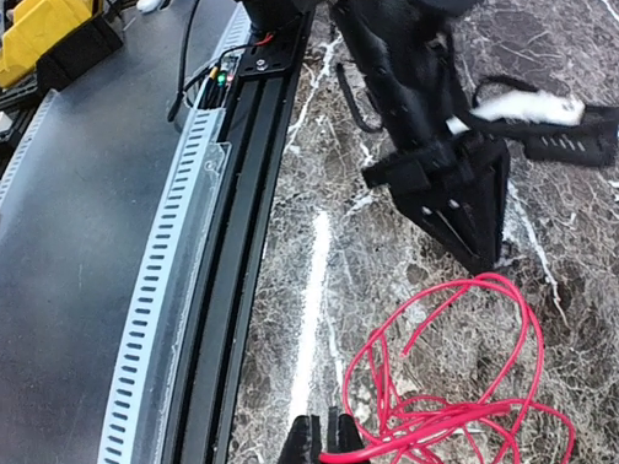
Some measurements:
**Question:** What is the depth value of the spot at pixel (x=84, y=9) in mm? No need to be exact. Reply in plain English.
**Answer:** Seen from the camera, the spot at pixel (x=84, y=9) lies at a depth of 523 mm.

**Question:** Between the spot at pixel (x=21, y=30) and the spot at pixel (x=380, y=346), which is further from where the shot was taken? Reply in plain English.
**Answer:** Given the spot at pixel (x=380, y=346) and the spot at pixel (x=21, y=30), the farther one from the lens is the spot at pixel (x=21, y=30).

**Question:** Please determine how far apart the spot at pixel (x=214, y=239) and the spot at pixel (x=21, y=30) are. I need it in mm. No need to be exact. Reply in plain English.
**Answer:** Measured point to point, the spot at pixel (x=214, y=239) and the spot at pixel (x=21, y=30) are 483 mm apart.

